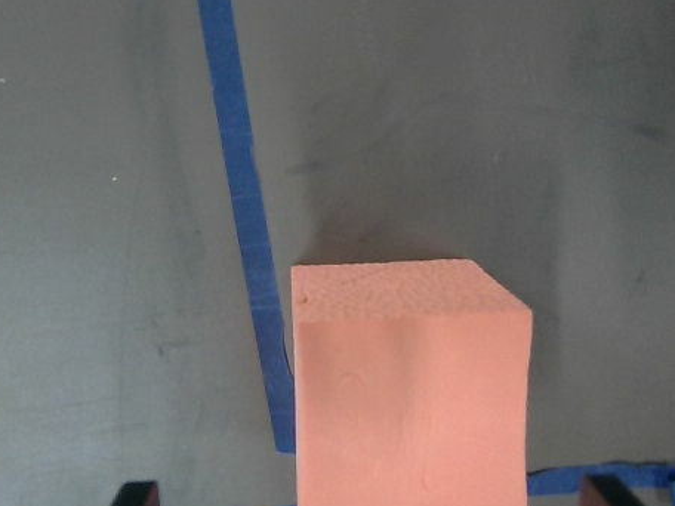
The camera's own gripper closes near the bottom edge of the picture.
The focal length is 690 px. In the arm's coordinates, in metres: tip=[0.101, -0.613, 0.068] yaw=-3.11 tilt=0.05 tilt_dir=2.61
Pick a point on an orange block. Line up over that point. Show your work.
Orange block: at (412, 406)
Where the gripper would land: (359, 467)
Gap right in the image ≈ 0.014 m
Gap up in the image ≈ 0.017 m
Image right, in the arm's axes = (cos(yaw), sin(yaw)) = (cos(-3.11), sin(-3.11)) = (-1.000, -0.032)
Image up, in the arm's axes = (-sin(yaw), cos(yaw)) = (0.032, -1.000)
Move = gap right × image right + gap up × image up = 0.014 × (-1.000, -0.032) + 0.017 × (0.032, -1.000) = (-0.013, -0.017) m
Goal = tip + move = (0.101, -0.613) + (-0.013, -0.017) = (0.088, -0.630) m
Length of the move = √((-0.013)² + (-0.017)²) = 0.021 m
Lined up to begin with (within 0.02 m)? 0.021 ≥ 0.02, so no
